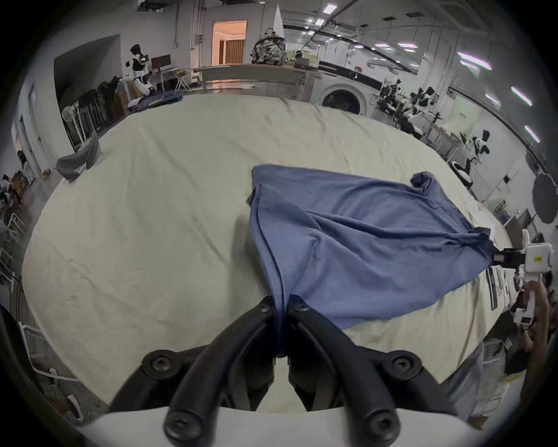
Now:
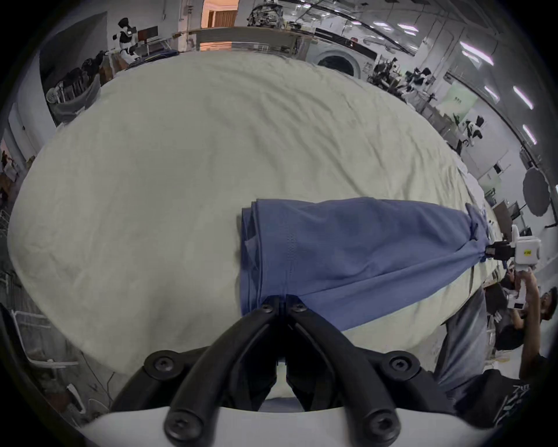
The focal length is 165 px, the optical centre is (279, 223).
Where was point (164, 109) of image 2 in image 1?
[155, 209]
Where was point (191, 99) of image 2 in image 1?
[181, 196]
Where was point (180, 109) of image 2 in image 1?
[170, 213]
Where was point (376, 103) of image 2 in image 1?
[385, 157]
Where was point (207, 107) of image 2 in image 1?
[197, 213]
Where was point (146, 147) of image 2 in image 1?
[142, 267]
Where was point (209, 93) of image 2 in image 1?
[200, 186]
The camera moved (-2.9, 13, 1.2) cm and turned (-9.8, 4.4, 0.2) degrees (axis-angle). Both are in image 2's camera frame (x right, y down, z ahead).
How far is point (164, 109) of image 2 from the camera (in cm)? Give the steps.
Match in image 1: (155, 209)
Lens distortion: too large to triangulate
Depth by eye ≈ 18.7 cm
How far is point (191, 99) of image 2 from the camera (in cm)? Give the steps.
Match in image 1: (181, 196)
Lens distortion: too large to triangulate
Depth by eye ≈ 20.8 cm
